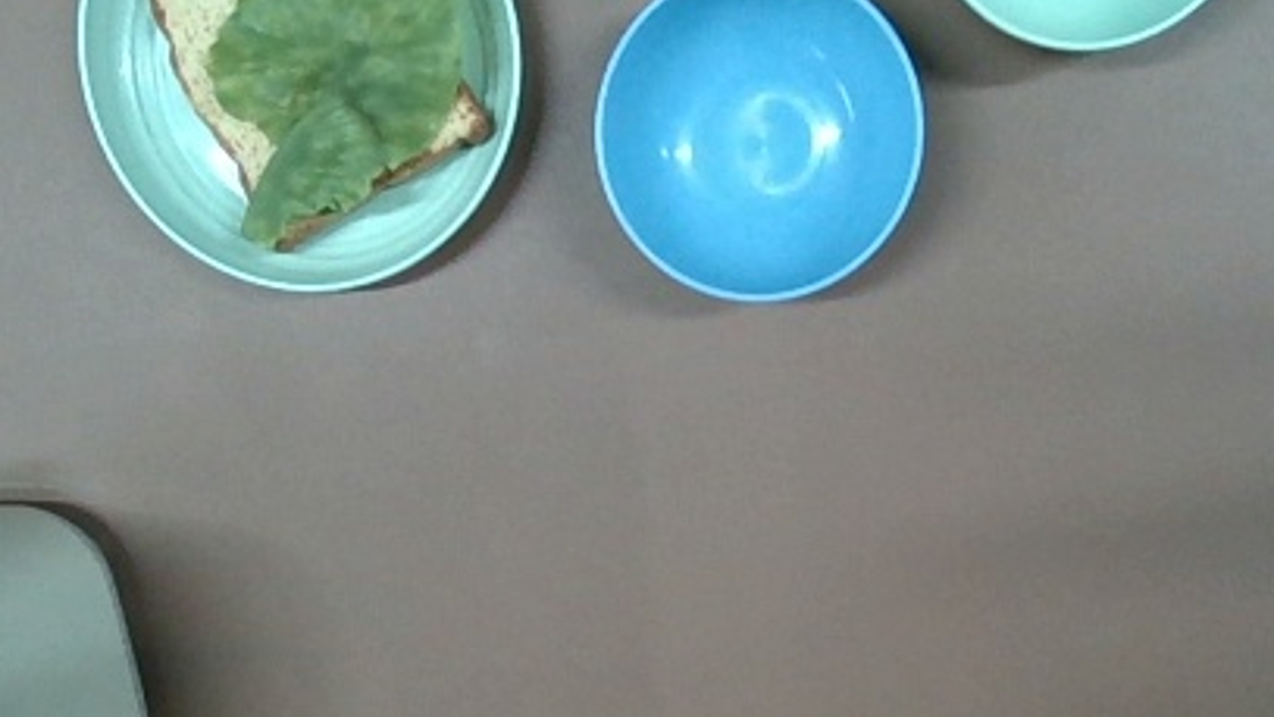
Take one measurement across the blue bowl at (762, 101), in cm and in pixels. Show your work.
True size ≈ 13.4 cm
Edge pixels: (596, 129), (921, 129)
Size in the image = 921 - 596 = 325 px
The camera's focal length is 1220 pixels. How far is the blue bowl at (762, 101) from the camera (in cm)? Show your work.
Distance from the camera = focal length × true size / size in the image = 1220 × 13.4 / 325 = 50.3 cm
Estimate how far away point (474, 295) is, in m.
0.573
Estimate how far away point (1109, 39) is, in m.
0.484
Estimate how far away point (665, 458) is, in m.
0.586
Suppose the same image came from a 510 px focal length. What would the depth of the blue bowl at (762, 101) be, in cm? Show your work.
Distance from the camera = focal length × true size / size in the image = 510 × 13.4 / 325 = 21.0 cm
